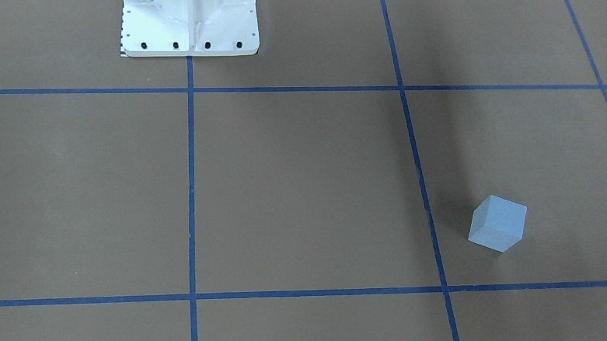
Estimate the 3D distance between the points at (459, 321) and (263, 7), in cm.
70.3
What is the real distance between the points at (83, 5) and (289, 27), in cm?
41.3
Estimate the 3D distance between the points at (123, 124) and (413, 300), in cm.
57.9
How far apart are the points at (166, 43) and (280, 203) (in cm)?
38.6
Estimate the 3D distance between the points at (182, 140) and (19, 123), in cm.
29.1
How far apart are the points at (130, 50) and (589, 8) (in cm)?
96.3
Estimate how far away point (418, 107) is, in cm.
101.1
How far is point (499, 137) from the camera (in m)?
0.983
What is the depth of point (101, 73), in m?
1.005
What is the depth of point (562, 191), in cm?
94.5
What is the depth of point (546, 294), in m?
0.868
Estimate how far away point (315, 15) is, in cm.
108.5
